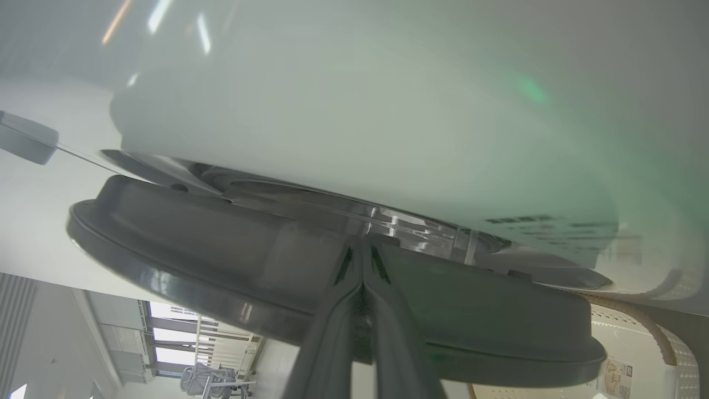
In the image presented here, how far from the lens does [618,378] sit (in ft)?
1.345
